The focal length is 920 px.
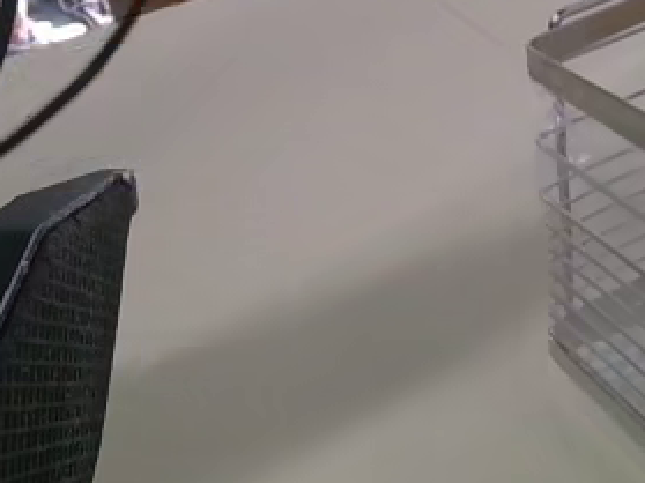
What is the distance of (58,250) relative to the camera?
0.253ft

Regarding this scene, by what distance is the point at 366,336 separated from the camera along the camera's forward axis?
0.39 meters

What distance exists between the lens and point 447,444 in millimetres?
338

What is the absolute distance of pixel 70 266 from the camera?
0.264ft

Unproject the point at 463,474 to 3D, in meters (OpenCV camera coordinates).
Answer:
(0.048, 0.080, 0.326)

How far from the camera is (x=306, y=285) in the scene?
0.42 m

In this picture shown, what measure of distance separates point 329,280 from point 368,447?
0.10 metres

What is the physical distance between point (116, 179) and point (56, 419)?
0.100 feet

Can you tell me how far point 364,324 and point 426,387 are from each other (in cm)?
4.4

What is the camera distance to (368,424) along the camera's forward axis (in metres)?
0.35

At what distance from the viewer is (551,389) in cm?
35.0

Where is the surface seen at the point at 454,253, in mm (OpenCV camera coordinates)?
(59, 5, 419)

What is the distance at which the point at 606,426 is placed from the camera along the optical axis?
33.2 cm

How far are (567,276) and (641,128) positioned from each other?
0.336ft

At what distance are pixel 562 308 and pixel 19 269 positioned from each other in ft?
0.99

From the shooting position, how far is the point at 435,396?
35.7 centimetres

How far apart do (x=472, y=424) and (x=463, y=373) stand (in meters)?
0.03

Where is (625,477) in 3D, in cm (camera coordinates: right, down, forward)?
(10.0, 7.8, 31.5)
